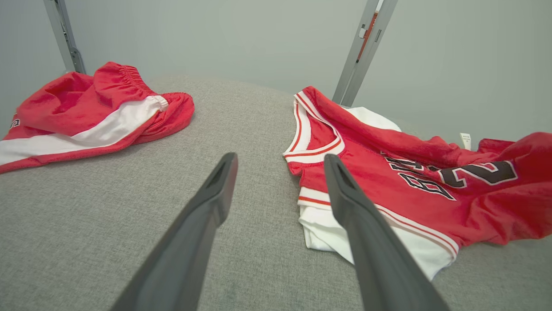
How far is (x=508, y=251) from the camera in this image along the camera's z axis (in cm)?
22.8

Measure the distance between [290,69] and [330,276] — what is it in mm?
676

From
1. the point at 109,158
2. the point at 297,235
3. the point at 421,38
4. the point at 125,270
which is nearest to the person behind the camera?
the point at 125,270

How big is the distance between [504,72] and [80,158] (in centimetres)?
104.3

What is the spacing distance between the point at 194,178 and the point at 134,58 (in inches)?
31.49

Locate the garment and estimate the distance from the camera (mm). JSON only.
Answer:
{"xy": [389, 173], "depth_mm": 276}

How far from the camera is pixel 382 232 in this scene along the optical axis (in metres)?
0.07

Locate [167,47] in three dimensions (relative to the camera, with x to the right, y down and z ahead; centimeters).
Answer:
(-38.1, -38.0, 73.2)

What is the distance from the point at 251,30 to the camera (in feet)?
2.20

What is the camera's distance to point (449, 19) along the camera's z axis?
1.900 feet

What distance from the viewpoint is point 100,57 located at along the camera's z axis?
2.572ft

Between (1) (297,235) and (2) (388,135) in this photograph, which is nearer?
(1) (297,235)

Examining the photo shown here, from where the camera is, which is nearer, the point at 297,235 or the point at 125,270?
the point at 125,270

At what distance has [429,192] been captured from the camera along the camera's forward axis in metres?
0.26

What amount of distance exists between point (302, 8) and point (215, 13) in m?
0.27

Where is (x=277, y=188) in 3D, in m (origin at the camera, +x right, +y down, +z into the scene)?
(0.001, 0.036, 0.236)

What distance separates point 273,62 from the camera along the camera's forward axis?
72.3 centimetres

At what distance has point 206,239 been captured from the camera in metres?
0.07
